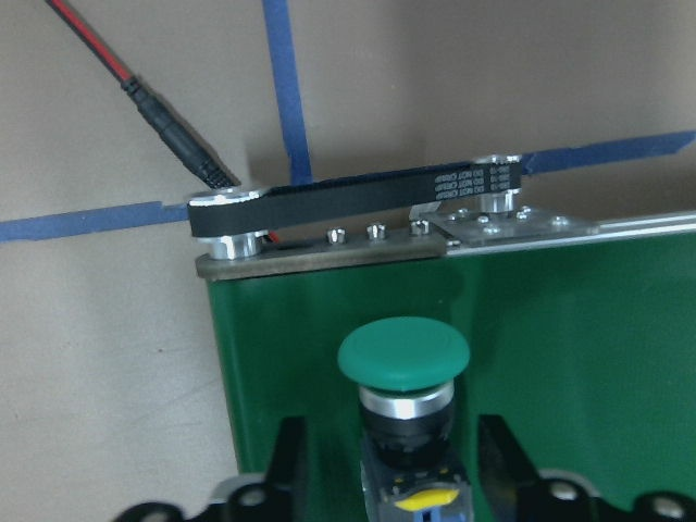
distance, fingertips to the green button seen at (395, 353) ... 34 millimeters
